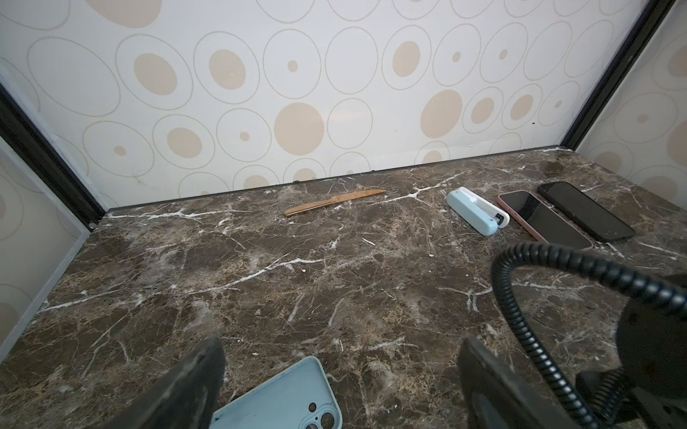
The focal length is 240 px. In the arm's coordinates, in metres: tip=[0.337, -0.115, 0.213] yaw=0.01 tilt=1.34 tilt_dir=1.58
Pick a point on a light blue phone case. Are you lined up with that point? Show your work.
Light blue phone case: at (277, 404)
Going straight down, the gripper lands: below the image
Gap right in the image ≈ -0.064 m
Gap up in the image ≈ 0.035 m
Image right, in the arm's axes = (cos(yaw), sin(yaw)) = (cos(0.01), sin(0.01)) = (1.000, 0.010)
Image up, in the arm's axes = (-sin(yaw), cos(yaw)) = (-0.010, 1.000)
Move = gap right * image right + gap up * image up = -0.064 * (1.000, 0.010) + 0.035 * (-0.010, 1.000) = (-0.064, 0.034) m
New position = tip + move = (0.337, -0.115) + (-0.064, 0.034) = (0.273, -0.081) m
Distance to move = sqrt((-0.064)^2 + 0.034^2) = 0.072 m
Lined up (within 0.02 m)? 0.072 >= 0.02, so no
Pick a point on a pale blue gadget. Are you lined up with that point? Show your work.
Pale blue gadget: at (483, 215)
Going straight down, the gripper lands: below the image
Gap right in the image ≈ 0.252 m
Gap up in the image ≈ 0.276 m
Image right, in the arm's axes = (cos(yaw), sin(yaw)) = (cos(0.01), sin(0.01)) = (1.000, 0.010)
Image up, in the arm's axes = (-sin(yaw), cos(yaw)) = (-0.010, 1.000)
Move = gap right * image right + gap up * image up = 0.252 * (1.000, 0.010) + 0.276 * (-0.010, 1.000) = (0.249, 0.279) m
New position = tip + move = (0.337, -0.115) + (0.249, 0.279) = (0.586, 0.164) m
Distance to move = sqrt(0.249^2 + 0.279^2) = 0.374 m
Lined up (within 0.02 m)? 0.374 >= 0.02, so no
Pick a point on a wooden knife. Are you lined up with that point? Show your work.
Wooden knife: at (344, 197)
Going straight down, the gripper lands: below the image
Gap right in the image ≈ 0.014 m
Gap up in the image ≈ 0.361 m
Image right, in the arm's axes = (cos(yaw), sin(yaw)) = (cos(0.01), sin(0.01)) = (1.000, 0.010)
Image up, in the arm's axes = (-sin(yaw), cos(yaw)) = (-0.010, 1.000)
Move = gap right * image right + gap up * image up = 0.014 * (1.000, 0.010) + 0.361 * (-0.010, 1.000) = (0.010, 0.361) m
New position = tip + move = (0.337, -0.115) + (0.010, 0.361) = (0.347, 0.246) m
Distance to move = sqrt(0.010^2 + 0.361^2) = 0.361 m
Lined up (within 0.02 m)? 0.361 >= 0.02, so no
